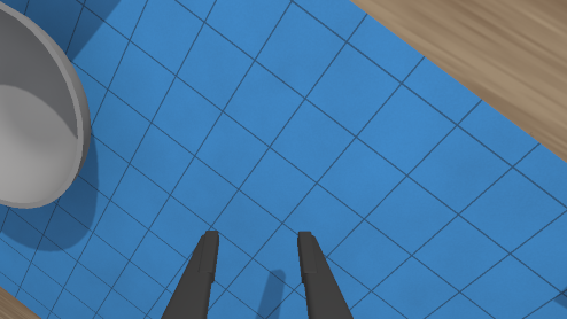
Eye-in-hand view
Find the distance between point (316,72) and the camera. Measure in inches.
Roughly 5.9 in from the viewpoint.
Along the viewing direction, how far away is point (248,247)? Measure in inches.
I'd estimate 7.1 in.
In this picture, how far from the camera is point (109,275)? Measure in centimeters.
Maybe 20.6 cm.
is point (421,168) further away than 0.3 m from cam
No.
